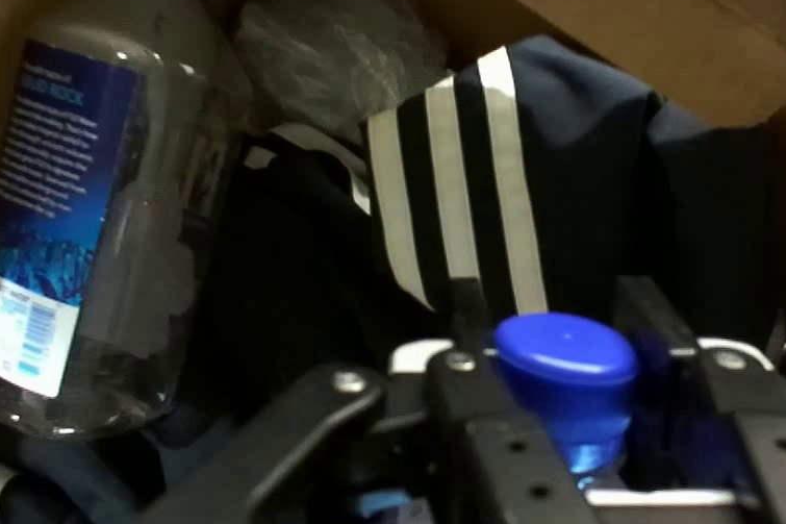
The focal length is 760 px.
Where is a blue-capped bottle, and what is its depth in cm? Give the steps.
Position in the image: (566, 378)
Edge pixels: (531, 315), (625, 441)
Size in the image = sqrt((625 - 531)^2 + (441 - 315)^2) = 157 px
Physical size ≈ 3.1 cm
Depth = focal length * physical size / size in the image = 760 * 3.1 / 157 = 15.0 cm
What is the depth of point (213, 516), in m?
0.091
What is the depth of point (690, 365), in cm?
13.3
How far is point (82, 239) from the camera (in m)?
0.231
